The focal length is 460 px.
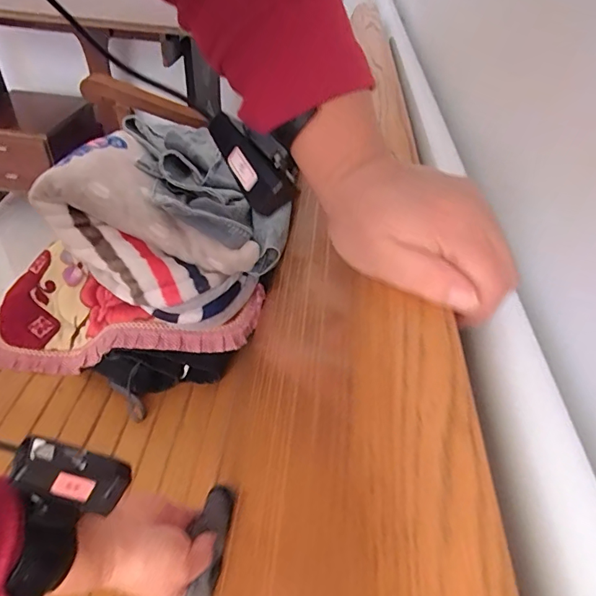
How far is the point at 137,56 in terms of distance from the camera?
1.312 m

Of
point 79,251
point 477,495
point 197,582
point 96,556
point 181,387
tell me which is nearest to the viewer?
point 477,495

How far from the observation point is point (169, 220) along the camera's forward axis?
2.230ft

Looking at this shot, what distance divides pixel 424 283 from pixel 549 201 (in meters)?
0.343

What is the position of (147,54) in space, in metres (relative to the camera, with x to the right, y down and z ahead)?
(-0.427, -0.692, 1.305)

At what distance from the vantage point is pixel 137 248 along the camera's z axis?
0.671m

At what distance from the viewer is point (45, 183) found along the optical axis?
2.074 feet

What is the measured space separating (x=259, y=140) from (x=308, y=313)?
459mm

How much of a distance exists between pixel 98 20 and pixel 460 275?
119.4cm

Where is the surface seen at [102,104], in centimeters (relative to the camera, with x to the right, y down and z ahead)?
(-43.1, -42.7, 101.3)

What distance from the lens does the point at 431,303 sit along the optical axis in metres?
0.229

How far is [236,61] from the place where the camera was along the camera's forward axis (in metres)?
0.269

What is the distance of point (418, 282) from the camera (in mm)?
230

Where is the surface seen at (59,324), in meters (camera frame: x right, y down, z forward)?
(-0.397, 0.045, 0.763)

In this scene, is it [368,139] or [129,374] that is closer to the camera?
[368,139]

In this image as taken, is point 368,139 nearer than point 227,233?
Yes

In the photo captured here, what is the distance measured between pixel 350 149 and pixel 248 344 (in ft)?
1.776

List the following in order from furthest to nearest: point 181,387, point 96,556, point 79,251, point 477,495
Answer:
point 181,387
point 79,251
point 96,556
point 477,495

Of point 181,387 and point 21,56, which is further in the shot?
point 21,56

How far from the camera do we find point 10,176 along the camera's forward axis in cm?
141.3

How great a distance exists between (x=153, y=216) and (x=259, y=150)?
1.423 ft

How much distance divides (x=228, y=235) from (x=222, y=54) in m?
0.415

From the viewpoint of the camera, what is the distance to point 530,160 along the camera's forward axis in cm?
44.4
